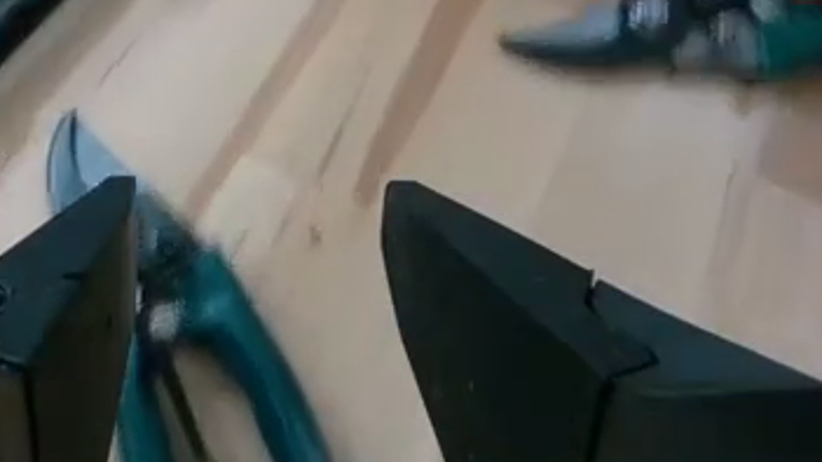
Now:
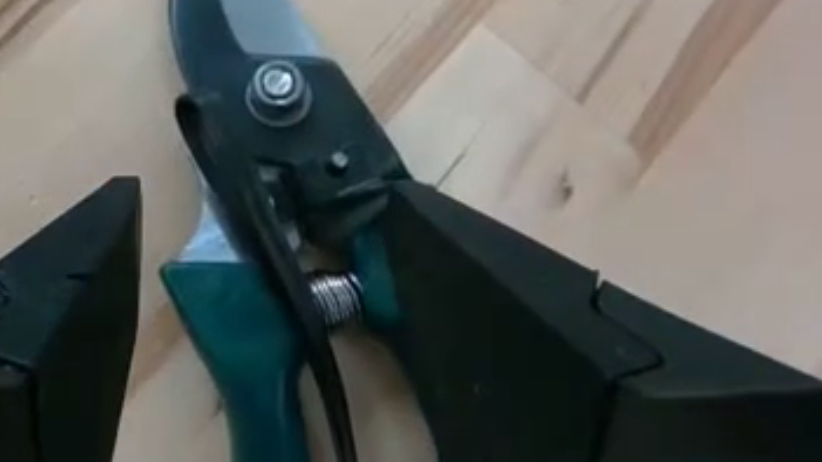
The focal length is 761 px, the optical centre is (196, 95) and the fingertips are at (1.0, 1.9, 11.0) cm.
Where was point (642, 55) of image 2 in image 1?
[350, 149]
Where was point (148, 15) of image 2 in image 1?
[37, 185]
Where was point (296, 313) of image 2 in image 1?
[141, 338]
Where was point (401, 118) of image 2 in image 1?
[205, 217]
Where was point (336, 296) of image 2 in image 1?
[166, 321]
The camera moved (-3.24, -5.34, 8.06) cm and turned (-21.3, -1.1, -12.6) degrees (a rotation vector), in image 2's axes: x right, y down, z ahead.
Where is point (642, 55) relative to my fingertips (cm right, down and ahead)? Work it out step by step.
In image 1: (350, 149)
Lens distortion: small
Without the rotation = (350, 149) rotated by (21.3, 1.1, 12.6) degrees = (387, -103)
Disparity in x = 387 − 642 = -255 px
Pixels from centre = 387 − 196 = 191 px
Depth = (focal length × move right − pixels from centre × move ahead) / disparity = (761 × (-3.24) − 191 × 8.06) / (-255) = (-2465.64 − 1539.46) / (-255) = -4005.1 / (-255) = 15.7 cm
Right of the camera = (x − centre x) × depth / focal length = (642 − 196) × 15.7 / 761 = 9.2 cm
Down from the camera = (y − centre y) × depth / focal length = (55 − 95) × 15.7 / 761 = -0.8 cm
Offset = (right, down, depth) − fingertips = (9.2, -0.8, 15.7) − (1.0, 1.9, 11.0) = (8.2, -2.7, 4.7) cm
Between the fingers? no
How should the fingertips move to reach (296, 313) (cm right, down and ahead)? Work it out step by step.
In image 1: (141, 338)
Lens distortion: small
Without the rotation = (141, 338) rotated by (21.3, 1.1, 12.6) degrees = (139, 34)
Disparity in y = 34 − 313 = -279 px
Pixels from centre = 34 − 95 = -61 px
Depth = (focal length × move down − pixels from centre × move ahead) / disparity = (761 × (-5.34) − (-61) × 8.06) / (-279) = (-4063.74 − (-491.66)) / (-279) = -3572.08 / (-279) = 12.8 cm
Right of the camera = (x − centre x) × depth / focal length = (296 − 196) × 12.8 / 761 = 1.7 cm
Down from the camera = (y − centre y) × depth / focal length = (313 − 95) × 12.8 / 761 = 3.7 cm
Offset = (right, down, depth) − fingertips = (1.7, 3.7, 12.8) − (1.0, 1.9, 11.0) = (0.7, 1.8, 1.8) cm
Between the fingers? no
